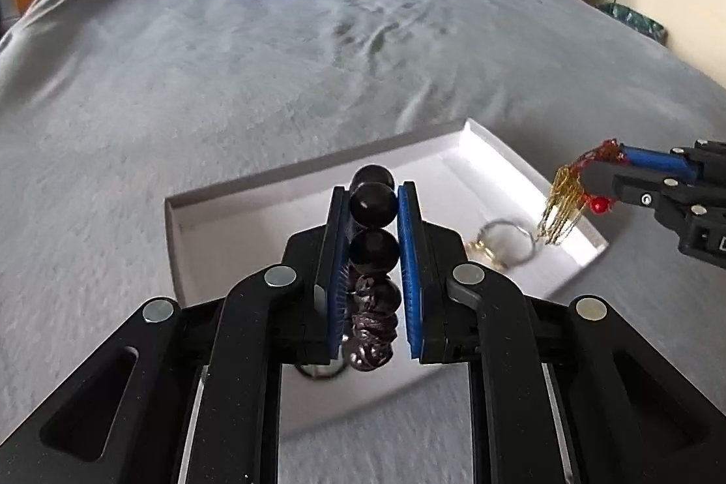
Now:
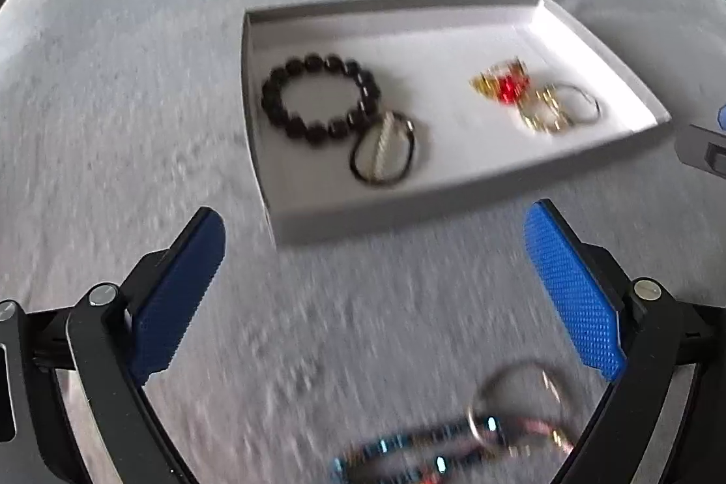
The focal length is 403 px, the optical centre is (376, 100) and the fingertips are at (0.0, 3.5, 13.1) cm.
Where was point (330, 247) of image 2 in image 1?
[293, 443]
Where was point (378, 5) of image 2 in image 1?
[296, 170]
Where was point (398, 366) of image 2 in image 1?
out of view
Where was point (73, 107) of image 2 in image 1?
[23, 305]
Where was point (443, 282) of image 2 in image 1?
[399, 456]
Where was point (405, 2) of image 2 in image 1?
[324, 160]
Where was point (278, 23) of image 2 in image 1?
[199, 204]
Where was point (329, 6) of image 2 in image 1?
[247, 181]
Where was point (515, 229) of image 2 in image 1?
[459, 395]
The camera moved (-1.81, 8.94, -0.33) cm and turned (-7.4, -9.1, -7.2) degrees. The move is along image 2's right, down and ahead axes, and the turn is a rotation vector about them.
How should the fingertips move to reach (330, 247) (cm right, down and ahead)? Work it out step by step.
Match in image 1: (293, 443)
Lens distortion: too large to triangulate
Depth by eye: about 19.8 cm
Right of the camera: about -2.4 cm
Down from the camera: about 7.6 cm
Offset = (right, down, depth) - fingertips = (-2.4, 7.6, 19.8) - (0.0, 3.5, 13.1) = (-2.4, 4.1, 6.7) cm
Between the fingers? no
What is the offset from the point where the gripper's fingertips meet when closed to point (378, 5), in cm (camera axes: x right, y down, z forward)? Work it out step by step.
Match in image 1: (296, 170)
Lens distortion: small
Corrected for the turn = (296, 170) rotated by (7.4, 9.1, 7.2) degrees = (357, 110)
Disparity in y = 110 - 5 = 105 px
Pixels from centre = 110 - 100 = 10 px
Depth = (focal length * move down - pixels from centre * move ahead) / disparity = (403 * 8.94 - 10 * (-0.33)) / 105 = (3602.82 - (-3.3)) / 105 = 3606.12 / 105 = 34.3 cm
Right of the camera = (x - centre x) * depth / focal length = (378 - 376) * 34.3 / 403 = 0.2 cm
Down from the camera = (y - centre y) * depth / focal length = (5 - 100) * 34.3 / 403 = -8.1 cm
Offset = (right, down, depth) - fingertips = (0.2, -8.1, 34.3) - (0.0, 3.5, 13.1) = (0.2, -11.6, 21.2) cm
Between the fingers? no
